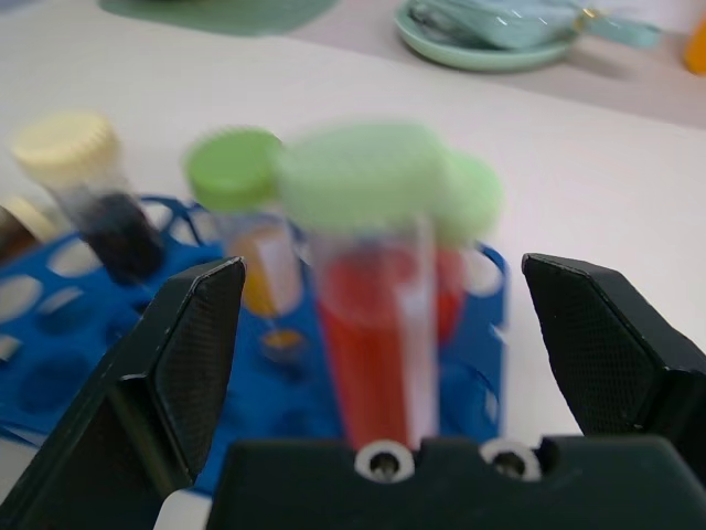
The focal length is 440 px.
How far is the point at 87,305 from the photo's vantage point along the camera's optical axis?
19.5 cm

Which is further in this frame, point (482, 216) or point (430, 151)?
point (482, 216)

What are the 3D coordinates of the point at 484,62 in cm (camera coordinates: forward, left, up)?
(41.8, -13.0, 19.4)

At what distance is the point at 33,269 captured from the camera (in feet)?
0.69

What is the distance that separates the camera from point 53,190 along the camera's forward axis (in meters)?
0.15

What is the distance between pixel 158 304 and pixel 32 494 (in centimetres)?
3.1

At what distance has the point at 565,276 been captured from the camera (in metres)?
0.09

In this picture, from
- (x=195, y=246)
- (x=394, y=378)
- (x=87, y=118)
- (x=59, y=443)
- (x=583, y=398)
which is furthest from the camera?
(x=195, y=246)

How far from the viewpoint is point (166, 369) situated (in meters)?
0.06

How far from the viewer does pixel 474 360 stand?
0.17 m

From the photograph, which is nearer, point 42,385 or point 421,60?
point 42,385

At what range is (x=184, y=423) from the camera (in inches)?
2.71

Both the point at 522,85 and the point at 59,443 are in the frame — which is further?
the point at 522,85

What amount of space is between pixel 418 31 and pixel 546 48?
0.416 ft

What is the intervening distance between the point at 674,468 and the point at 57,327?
215 millimetres

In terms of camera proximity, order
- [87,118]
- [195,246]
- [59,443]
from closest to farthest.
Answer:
[59,443]
[87,118]
[195,246]

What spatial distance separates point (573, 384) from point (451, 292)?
0.07 metres

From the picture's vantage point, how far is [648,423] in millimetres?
65

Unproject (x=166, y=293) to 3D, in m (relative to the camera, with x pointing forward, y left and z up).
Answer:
(0.077, 0.032, -0.005)

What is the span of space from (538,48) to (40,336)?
1.505 ft

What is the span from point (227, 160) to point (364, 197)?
0.07 meters

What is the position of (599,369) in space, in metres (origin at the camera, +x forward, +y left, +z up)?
(0.075, -0.043, -0.018)

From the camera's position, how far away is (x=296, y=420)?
0.16 meters
